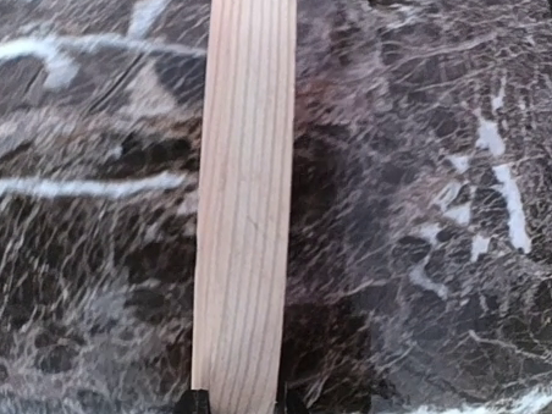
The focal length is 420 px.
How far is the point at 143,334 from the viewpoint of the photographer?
0.341 feet

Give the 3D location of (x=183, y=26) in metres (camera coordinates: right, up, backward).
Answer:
(-0.024, 0.048, -0.102)

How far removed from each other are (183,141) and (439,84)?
0.227 feet

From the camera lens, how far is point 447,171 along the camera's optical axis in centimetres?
10.5

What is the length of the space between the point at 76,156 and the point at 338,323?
0.08 meters

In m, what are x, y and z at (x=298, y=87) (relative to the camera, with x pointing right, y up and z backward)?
(0.006, 0.030, -0.103)

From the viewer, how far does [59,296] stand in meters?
0.10

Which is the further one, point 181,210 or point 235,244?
point 181,210

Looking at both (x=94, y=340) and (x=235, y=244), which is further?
(x=94, y=340)

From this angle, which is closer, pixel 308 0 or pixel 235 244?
pixel 235 244

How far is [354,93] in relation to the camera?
0.340 ft

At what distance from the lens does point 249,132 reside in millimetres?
84

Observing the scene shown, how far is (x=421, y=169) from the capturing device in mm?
104

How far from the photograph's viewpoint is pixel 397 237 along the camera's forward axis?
0.343ft

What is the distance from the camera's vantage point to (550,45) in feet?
0.34

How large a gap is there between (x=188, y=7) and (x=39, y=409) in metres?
0.13

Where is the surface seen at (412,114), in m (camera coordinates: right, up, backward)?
(0.036, 0.024, -0.104)

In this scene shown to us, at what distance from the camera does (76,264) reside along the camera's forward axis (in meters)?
0.10

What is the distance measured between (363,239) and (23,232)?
0.09 metres

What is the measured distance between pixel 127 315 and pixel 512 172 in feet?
0.37
